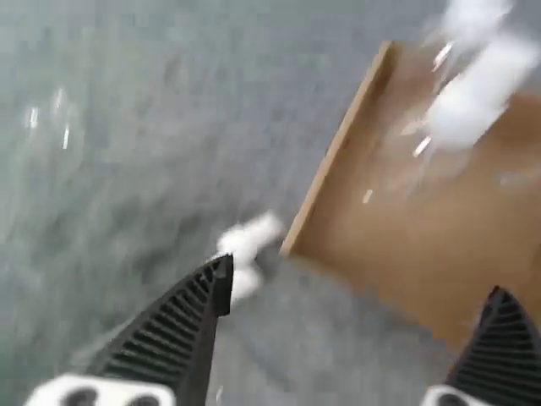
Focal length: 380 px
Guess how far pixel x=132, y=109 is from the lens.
Looks like 29.1 centimeters.

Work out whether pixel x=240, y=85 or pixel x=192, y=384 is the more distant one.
That's pixel x=240, y=85.

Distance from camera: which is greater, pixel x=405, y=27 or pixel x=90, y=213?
Pixel x=405, y=27, I'd say.

